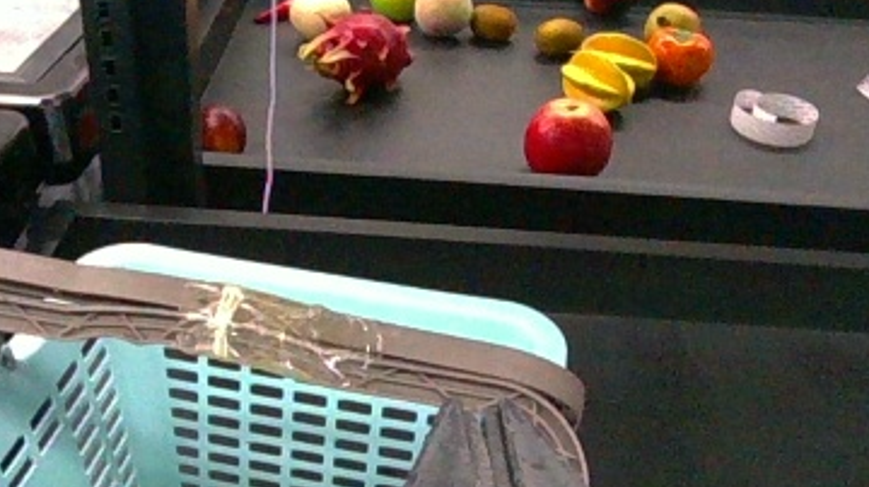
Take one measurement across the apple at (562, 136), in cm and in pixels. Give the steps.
True span ≈ 9.3 cm
Edge pixels: (525, 136), (611, 136)
Span in pixels = 611 − 525 = 86 px
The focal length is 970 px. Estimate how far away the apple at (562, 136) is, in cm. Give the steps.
Depth = focal length × true span / span in pixels = 970 × 9.3 / 86 = 104.9 cm
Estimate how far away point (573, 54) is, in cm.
136.1
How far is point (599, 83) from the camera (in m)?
1.200
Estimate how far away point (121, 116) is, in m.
0.842
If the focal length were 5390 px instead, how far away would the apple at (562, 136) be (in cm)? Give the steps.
Depth = focal length × true span / span in pixels = 5390 × 9.3 / 86 = 582.9 cm
